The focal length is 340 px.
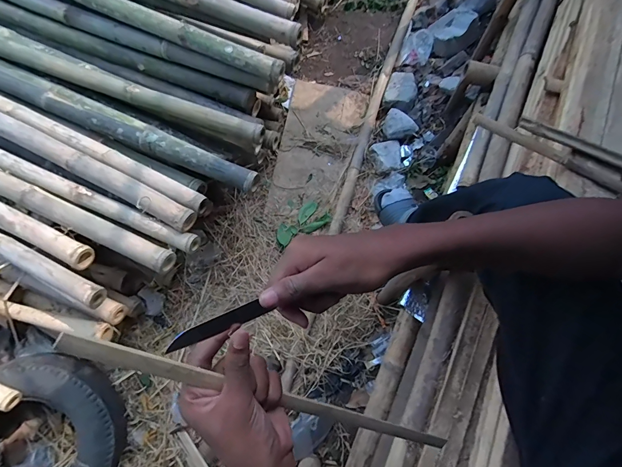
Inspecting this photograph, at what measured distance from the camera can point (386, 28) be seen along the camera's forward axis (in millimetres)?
1820

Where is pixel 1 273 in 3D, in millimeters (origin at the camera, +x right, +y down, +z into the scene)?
(-1088, 140, 1209)

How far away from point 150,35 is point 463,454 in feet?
5.139

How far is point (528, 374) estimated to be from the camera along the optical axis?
0.432 metres

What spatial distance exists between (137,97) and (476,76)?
3.819 ft

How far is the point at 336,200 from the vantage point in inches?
57.92

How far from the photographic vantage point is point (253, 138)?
1210 millimetres

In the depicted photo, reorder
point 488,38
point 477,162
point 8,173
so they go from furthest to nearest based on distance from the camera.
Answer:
point 488,38 > point 8,173 > point 477,162

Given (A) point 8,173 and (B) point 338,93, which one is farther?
(B) point 338,93

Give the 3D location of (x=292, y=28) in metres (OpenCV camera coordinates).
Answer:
(-0.062, -0.693, 1.161)

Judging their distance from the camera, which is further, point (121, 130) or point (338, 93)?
point (338, 93)

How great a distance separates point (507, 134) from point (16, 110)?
153.7 centimetres

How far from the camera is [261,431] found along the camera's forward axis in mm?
266

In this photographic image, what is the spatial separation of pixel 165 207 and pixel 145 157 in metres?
0.345

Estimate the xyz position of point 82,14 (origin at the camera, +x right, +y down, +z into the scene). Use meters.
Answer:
(-0.879, -0.843, 1.324)

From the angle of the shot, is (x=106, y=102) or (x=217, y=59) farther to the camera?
(x=106, y=102)

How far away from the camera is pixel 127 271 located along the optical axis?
1.336 m

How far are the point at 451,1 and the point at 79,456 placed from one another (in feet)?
8.787

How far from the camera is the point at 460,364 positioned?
0.634 meters

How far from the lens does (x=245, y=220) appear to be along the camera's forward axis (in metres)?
1.449

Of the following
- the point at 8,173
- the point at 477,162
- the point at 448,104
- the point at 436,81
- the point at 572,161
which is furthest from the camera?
the point at 436,81

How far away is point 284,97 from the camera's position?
1686 millimetres

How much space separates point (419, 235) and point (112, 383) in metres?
1.379
